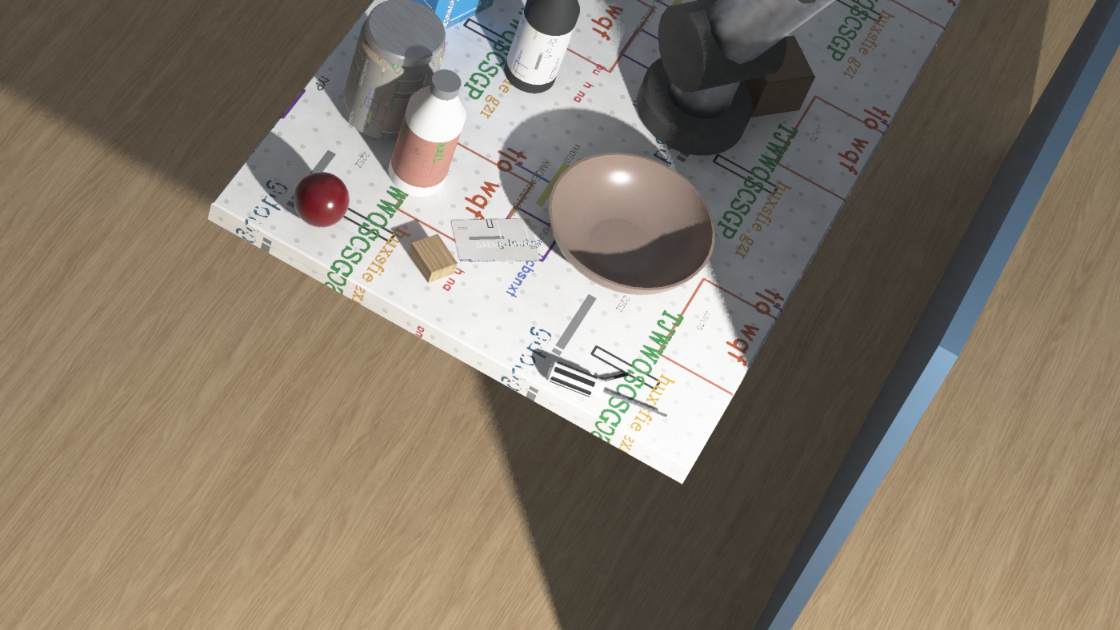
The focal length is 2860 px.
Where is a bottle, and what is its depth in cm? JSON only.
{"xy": [428, 136], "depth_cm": 290.1}
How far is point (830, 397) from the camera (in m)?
3.868
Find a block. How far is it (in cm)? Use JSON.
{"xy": [433, 258], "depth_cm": 291.2}
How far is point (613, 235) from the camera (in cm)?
300.5
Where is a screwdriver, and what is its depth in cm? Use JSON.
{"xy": [585, 383], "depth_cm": 286.5}
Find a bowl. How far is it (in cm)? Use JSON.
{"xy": [630, 223], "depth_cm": 302.0}
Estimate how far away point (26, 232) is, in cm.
371.0
